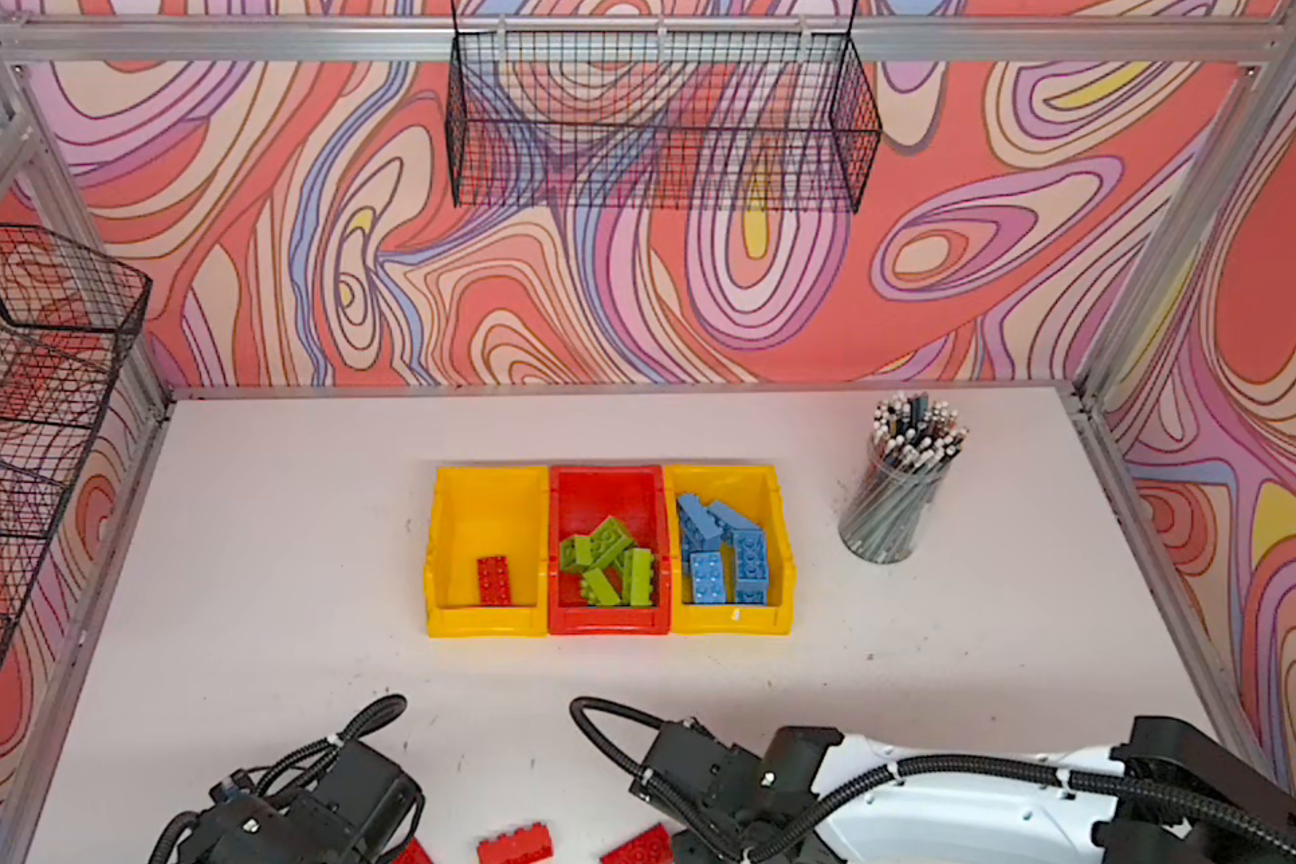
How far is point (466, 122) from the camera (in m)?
0.962
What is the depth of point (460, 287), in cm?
117.8
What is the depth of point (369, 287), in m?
1.175
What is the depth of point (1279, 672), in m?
0.956
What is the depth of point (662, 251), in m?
1.141
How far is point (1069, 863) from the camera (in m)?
0.488
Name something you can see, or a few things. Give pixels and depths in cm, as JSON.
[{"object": "mesh cup of pencils", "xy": [915, 435], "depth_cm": 95.3}]
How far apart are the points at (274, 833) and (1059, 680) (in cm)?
77.6
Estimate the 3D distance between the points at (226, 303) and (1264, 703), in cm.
120.9
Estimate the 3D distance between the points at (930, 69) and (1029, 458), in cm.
48.0
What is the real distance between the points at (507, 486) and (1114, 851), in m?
0.714
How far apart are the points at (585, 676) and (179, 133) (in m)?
0.701
